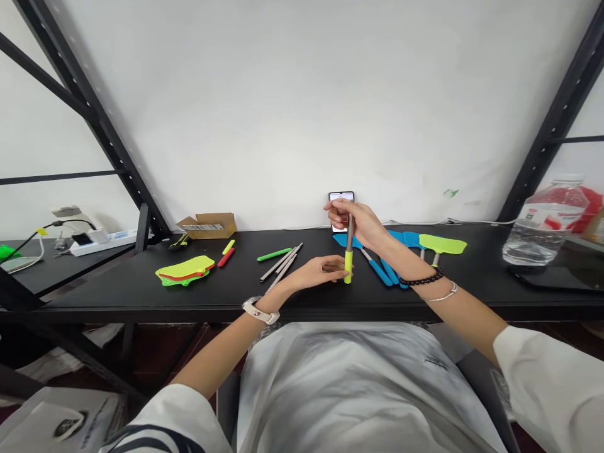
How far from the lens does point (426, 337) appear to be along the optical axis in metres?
0.429

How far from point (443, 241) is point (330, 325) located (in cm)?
39.7

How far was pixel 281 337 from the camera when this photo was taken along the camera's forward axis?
1.401 ft

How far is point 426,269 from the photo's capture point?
0.267 m

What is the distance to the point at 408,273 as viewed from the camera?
0.900ft

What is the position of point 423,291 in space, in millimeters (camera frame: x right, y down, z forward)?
(166, 118, 270)

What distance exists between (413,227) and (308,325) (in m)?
0.509

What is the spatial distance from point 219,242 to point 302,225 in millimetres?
279

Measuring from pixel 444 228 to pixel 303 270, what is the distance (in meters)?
0.564

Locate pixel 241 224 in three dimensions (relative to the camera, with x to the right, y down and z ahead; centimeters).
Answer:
(-21.4, -0.9, 71.9)

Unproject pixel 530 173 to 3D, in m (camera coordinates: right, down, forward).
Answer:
(0.631, -0.194, 0.544)

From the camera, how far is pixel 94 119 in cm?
52.9

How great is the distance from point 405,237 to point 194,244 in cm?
63.6

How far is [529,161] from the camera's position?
52.7 cm

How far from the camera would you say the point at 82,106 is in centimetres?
50.8

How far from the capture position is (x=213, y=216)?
0.685 meters

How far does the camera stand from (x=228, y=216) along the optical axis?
678 millimetres

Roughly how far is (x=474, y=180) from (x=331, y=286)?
1.967ft
